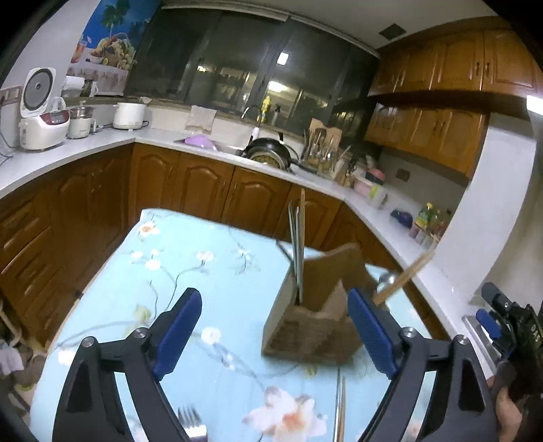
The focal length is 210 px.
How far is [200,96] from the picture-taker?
58.15 inches

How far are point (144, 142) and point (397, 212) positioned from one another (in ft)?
5.793

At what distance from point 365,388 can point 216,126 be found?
1.781 meters

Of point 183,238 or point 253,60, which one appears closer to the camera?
point 183,238

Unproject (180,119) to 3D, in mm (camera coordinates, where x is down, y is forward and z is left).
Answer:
(-943, 1435, 792)

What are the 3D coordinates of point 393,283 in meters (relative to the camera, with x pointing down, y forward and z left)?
(0.070, 0.253, -0.165)

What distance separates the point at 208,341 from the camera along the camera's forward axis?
256 mm

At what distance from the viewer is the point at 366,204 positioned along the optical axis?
1331 millimetres

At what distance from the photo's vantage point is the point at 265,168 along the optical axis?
1164 mm

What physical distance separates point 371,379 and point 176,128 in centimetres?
192.0

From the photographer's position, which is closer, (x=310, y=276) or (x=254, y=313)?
(x=310, y=276)

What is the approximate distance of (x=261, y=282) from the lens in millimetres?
408

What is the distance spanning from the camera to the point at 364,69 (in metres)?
1.414

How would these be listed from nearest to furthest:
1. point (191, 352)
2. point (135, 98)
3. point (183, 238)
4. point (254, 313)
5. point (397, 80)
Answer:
point (191, 352)
point (254, 313)
point (183, 238)
point (397, 80)
point (135, 98)

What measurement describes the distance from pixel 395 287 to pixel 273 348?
185 mm

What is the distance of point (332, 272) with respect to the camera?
0.267 m

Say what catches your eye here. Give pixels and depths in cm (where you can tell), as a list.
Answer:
- utensil rack (322, 146): 145.8 cm
- sink (227, 149)
- blue floral tablecloth (190, 272): 36.1 cm
- rice cooker (41, 112)
- fork (192, 423)
- wooden utensil holder (311, 323): 22.6 cm

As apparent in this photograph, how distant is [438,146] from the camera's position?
32.17 inches
